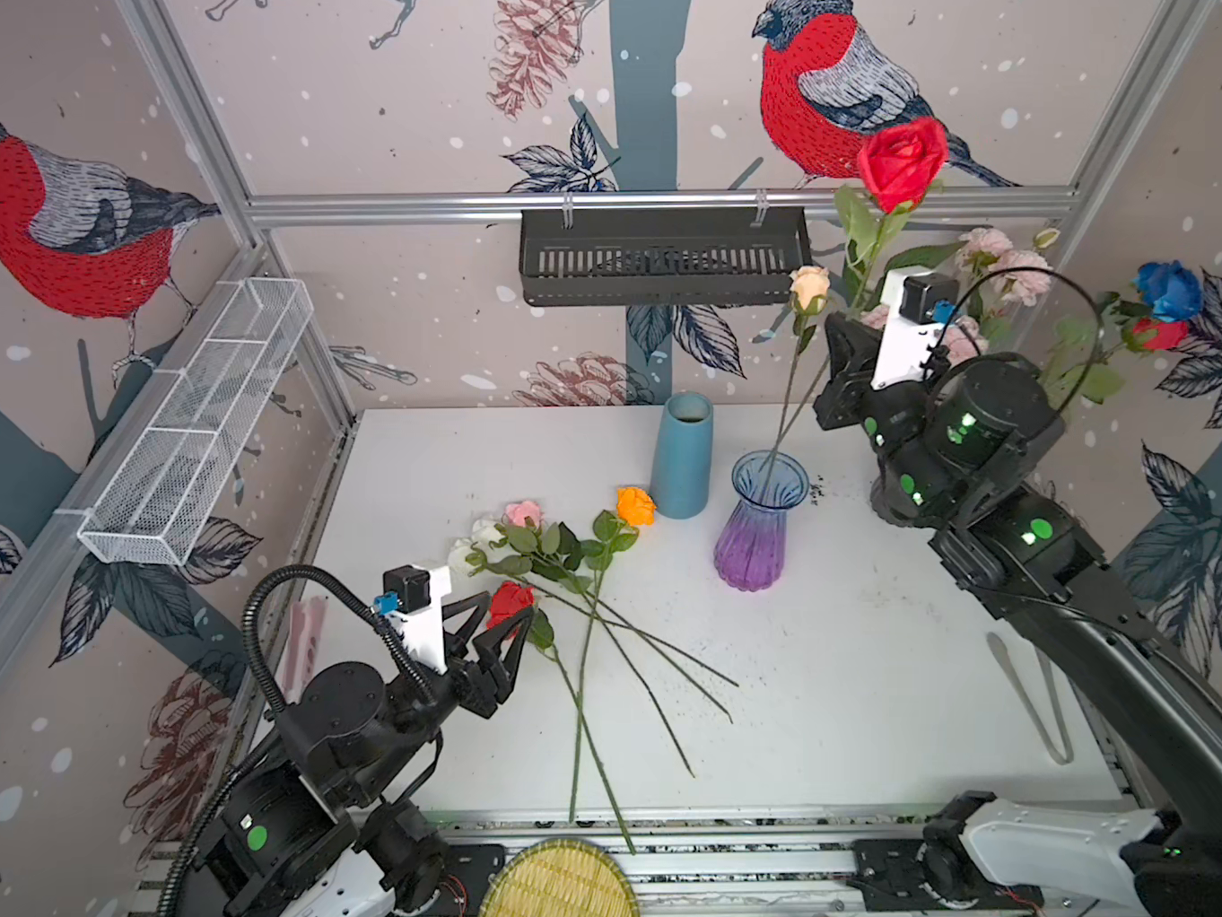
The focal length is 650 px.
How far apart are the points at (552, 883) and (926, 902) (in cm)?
41.5
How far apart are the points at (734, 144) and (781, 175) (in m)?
0.087
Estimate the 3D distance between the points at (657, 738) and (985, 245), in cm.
81.8
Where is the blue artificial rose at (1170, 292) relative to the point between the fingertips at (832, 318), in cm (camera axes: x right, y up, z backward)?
41.7, 5.7, -11.9
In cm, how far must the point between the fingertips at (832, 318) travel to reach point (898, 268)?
11.0
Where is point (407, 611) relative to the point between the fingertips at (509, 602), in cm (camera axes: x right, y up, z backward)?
-6.2, 1.7, 11.7
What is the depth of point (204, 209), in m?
0.911
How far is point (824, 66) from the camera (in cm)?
86.1
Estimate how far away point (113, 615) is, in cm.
73.1
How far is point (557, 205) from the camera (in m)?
0.944
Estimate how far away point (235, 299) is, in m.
0.902
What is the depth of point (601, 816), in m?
0.810
